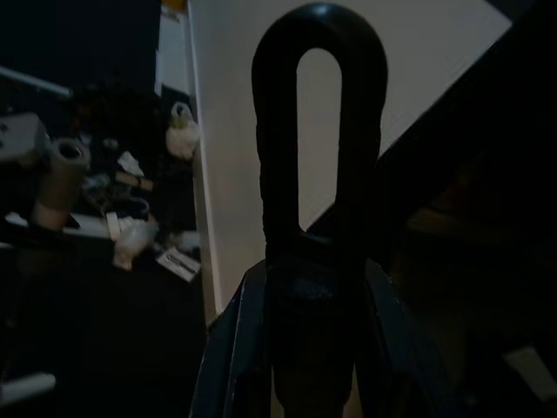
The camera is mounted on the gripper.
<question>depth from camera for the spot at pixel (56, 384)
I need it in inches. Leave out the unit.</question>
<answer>31.4</answer>
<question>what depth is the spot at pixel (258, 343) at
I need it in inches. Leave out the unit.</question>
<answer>2.7</answer>
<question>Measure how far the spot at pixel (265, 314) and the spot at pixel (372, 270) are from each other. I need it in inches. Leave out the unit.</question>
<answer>1.1</answer>
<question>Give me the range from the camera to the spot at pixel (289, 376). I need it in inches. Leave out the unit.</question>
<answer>3.3</answer>
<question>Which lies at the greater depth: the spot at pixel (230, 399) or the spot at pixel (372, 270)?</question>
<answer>spot at pixel (372, 270)</answer>
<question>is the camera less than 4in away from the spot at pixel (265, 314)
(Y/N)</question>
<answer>Y.</answer>
